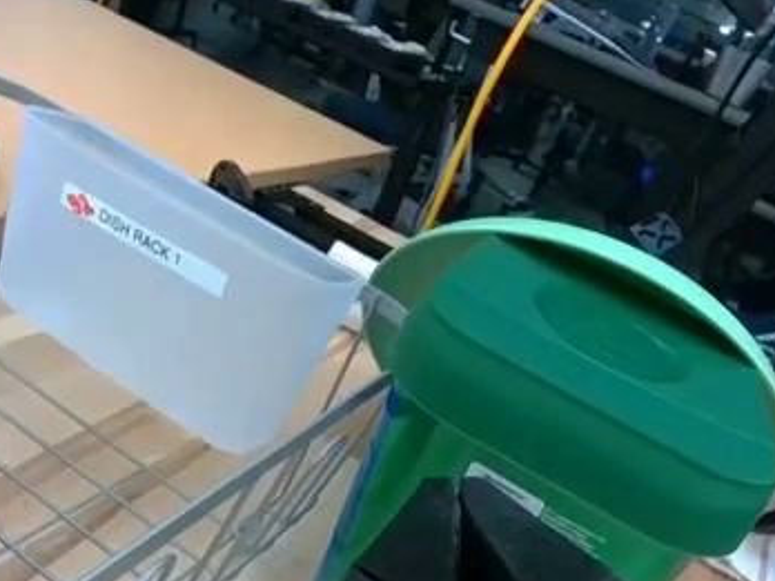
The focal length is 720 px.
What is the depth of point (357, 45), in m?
2.268
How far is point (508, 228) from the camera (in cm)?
35.2
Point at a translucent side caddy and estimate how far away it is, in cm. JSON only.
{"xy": [174, 281], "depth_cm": 35.2}
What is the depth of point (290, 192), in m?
0.887
